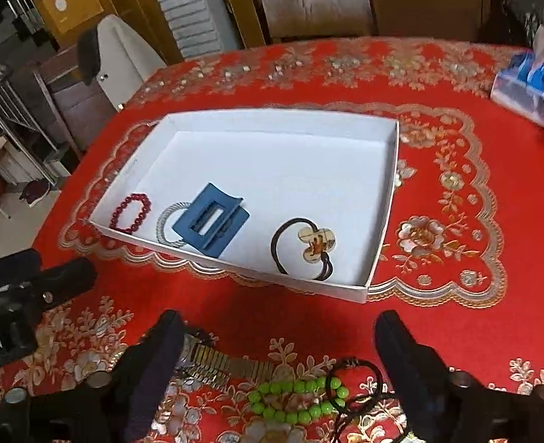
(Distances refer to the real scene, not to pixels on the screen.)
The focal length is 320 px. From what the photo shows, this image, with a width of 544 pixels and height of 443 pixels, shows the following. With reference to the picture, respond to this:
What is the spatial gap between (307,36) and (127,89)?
624 millimetres

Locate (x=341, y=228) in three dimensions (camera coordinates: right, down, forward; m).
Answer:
(0.067, 0.007, 0.301)

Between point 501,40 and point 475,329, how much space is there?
0.851m

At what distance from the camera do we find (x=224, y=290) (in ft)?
0.965

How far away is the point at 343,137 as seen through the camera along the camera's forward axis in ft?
1.232

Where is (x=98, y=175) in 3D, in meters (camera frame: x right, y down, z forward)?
(-0.295, -0.080, 0.477)

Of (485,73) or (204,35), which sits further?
(204,35)

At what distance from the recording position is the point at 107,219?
0.381 m

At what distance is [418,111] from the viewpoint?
14.99 inches

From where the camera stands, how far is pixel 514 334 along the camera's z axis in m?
0.198

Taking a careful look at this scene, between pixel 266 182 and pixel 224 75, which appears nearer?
pixel 266 182

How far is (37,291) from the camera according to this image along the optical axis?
0.113 metres

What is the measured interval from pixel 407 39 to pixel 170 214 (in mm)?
558

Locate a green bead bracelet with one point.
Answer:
(297, 398)

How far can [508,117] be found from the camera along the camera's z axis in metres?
0.340

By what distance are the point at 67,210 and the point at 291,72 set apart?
450 mm

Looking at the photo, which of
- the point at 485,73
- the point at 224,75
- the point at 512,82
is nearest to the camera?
the point at 512,82

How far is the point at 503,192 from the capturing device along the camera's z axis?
0.279 m
